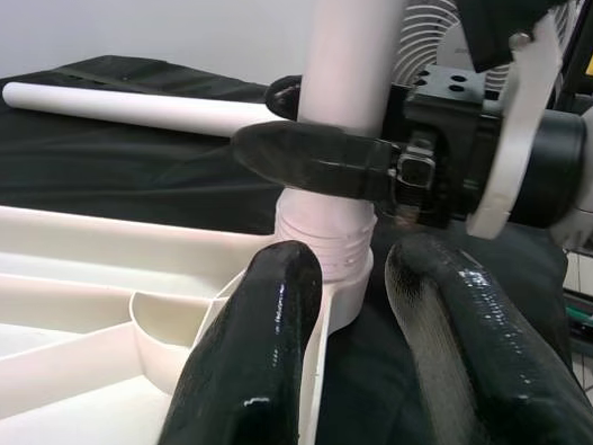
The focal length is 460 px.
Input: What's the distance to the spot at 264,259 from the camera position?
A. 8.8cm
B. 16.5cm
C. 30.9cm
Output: A. 8.8cm
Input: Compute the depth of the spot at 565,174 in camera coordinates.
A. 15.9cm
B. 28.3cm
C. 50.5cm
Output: A. 15.9cm
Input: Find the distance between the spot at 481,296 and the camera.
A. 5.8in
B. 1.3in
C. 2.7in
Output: C. 2.7in
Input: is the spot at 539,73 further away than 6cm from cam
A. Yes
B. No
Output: A. Yes
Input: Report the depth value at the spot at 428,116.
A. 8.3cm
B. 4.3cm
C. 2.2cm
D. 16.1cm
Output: D. 16.1cm
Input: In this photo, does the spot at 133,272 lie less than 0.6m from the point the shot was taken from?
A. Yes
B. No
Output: A. Yes
